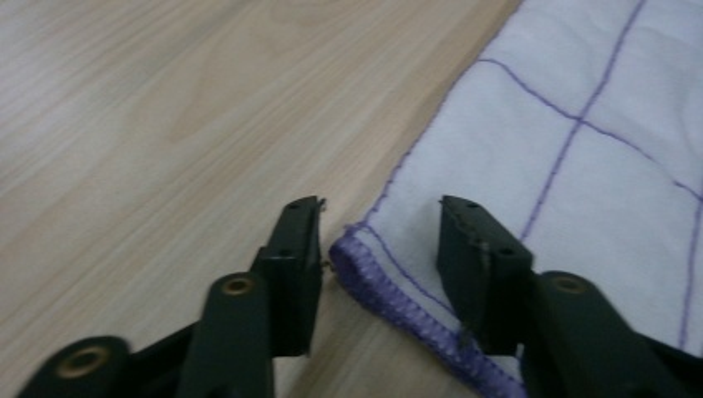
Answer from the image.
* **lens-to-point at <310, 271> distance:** 0.08 meters
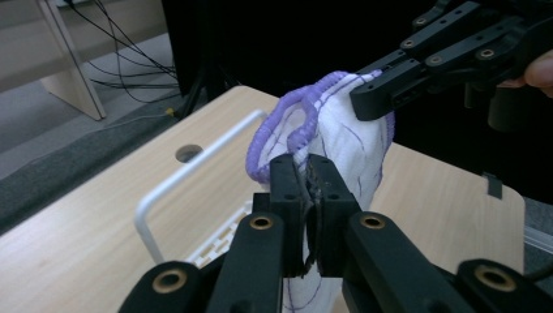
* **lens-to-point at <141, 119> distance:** 1.60 meters
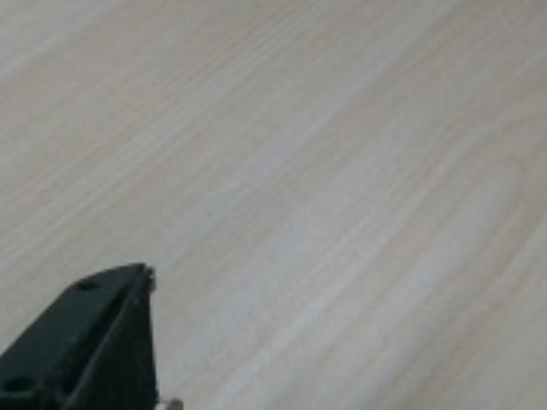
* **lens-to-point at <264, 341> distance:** 0.14 meters
